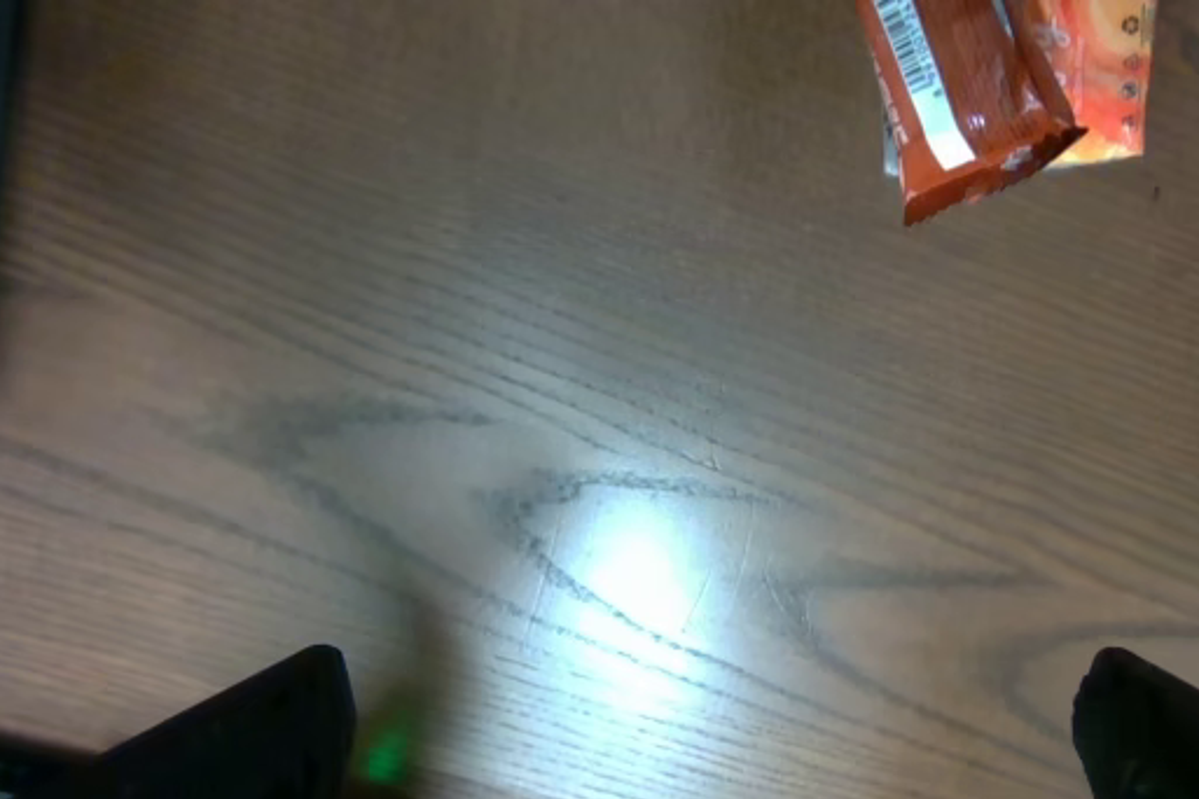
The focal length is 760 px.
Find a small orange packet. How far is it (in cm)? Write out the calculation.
Pixel: (978, 113)
Opposite edges: (886, 112), (1054, 74)
Size in pixels = √((1054 − 886)² + (112 − 74)²) = 172 px
Actual size ≈ 4.4 cm
Depth = focal length × actual size / size in pixels = 760 × 4.4 / 172 = 19.4 cm
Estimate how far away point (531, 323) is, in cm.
26.6
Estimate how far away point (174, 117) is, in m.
0.244
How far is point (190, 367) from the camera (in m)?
0.270
